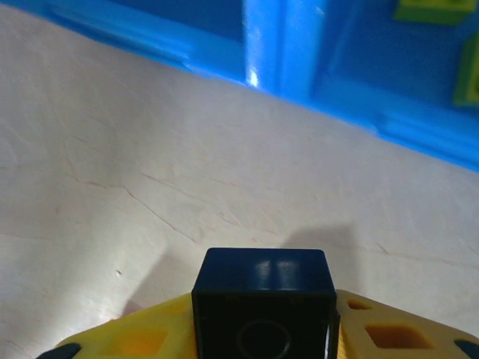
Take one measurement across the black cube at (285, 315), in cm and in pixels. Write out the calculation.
Real span: about 3.3 cm
Edges: (193, 315), (337, 315)
Span in the image = 337 - 193 = 144 px
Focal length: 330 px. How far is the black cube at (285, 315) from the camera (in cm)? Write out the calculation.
Depth = focal length * real span / span in the image = 330 * 3.3 / 144 = 7.6 cm
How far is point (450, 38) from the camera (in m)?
0.158
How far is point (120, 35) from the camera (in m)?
0.143
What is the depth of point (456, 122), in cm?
11.7
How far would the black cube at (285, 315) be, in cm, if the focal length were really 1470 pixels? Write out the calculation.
Depth = focal length * real span / span in the image = 1470 * 3.3 / 144 = 33.7 cm
